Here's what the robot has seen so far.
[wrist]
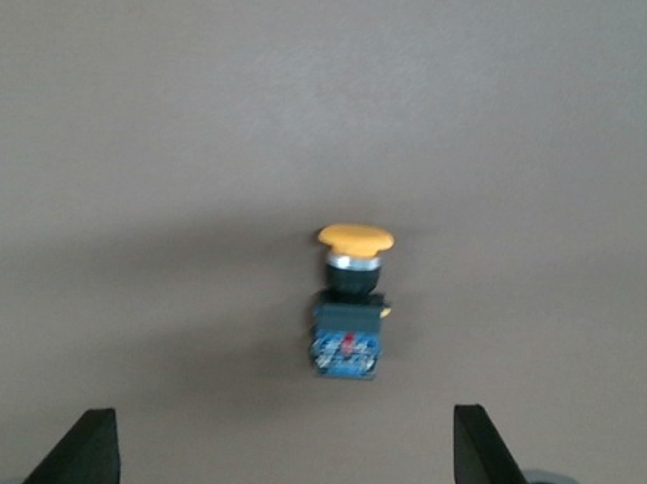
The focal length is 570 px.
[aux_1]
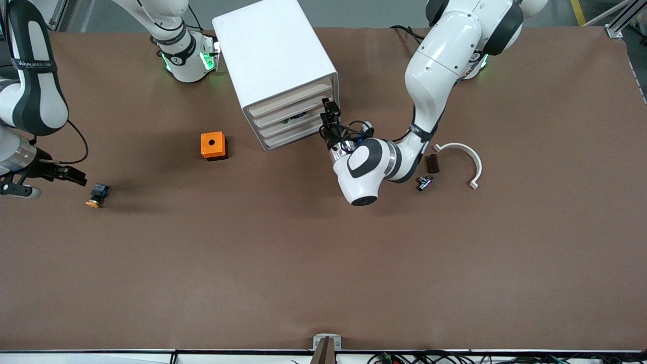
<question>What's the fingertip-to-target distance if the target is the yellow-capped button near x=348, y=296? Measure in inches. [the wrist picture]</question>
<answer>5.5</answer>
